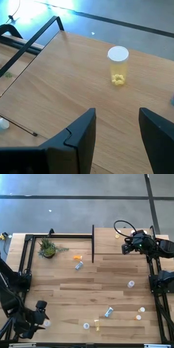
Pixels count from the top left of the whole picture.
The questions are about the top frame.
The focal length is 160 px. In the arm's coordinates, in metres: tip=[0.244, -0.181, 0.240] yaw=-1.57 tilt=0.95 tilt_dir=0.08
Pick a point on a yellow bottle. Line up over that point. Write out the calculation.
Yellow bottle: pixel (117, 65)
Spot straight below the gripper: (122, 148)
Gap right in the picture ≈ 0.000 m
Gap up in the picture ≈ 0.090 m
Picture right, in the arm's axes = (cos(yaw), sin(yaw)) = (cos(-1.57), sin(-1.57)) = (0.001, -1.000)
Picture up, in the arm's axes = (-sin(yaw), cos(yaw)) = (1.000, 0.001)
Move = gap right * picture right + gap up * picture up = 0.000 * (0.001, -1.000) + 0.090 * (1.000, 0.001) = (0.090, 0.000) m
Target = tip + move = (0.244, -0.181) + (0.090, 0.000) = (0.334, -0.181) m
Length of the move = sqrt(0.090^2 + 0.000^2) = 0.090 m
Lined up already (within 0.02 m)? 0.090 >= 0.02, so no
